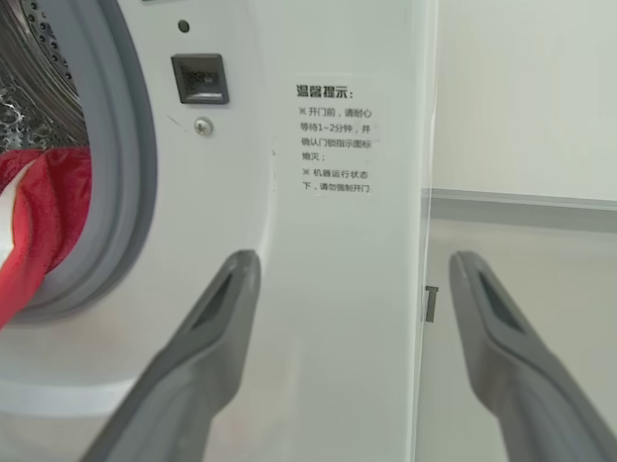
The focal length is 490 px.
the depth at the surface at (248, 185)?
About 0.240 metres from the camera.

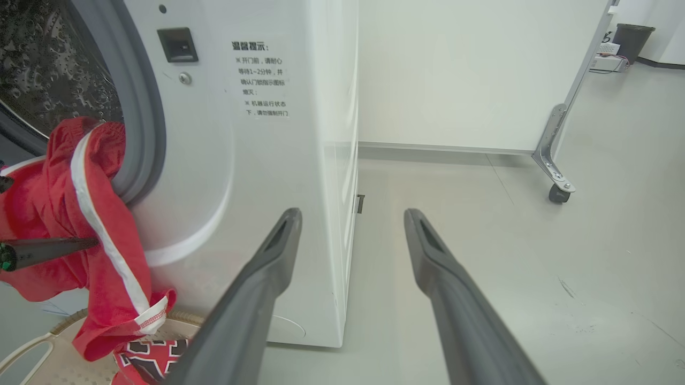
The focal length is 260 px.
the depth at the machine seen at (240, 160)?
About 0.212 metres from the camera.

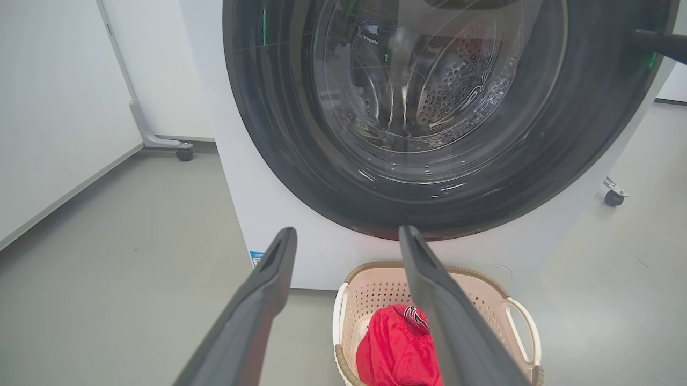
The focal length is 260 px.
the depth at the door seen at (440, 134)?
About 0.395 metres from the camera.

